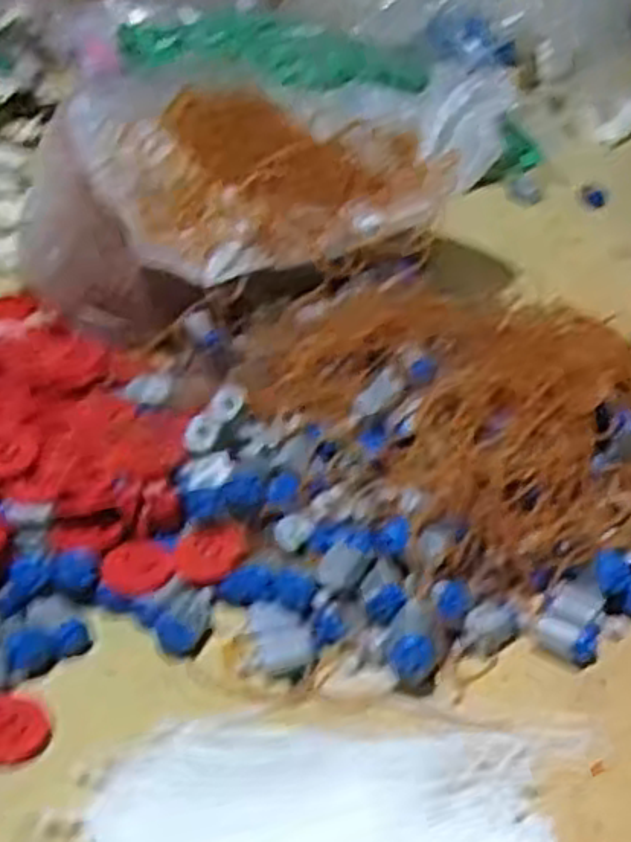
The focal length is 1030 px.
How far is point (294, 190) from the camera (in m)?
0.62
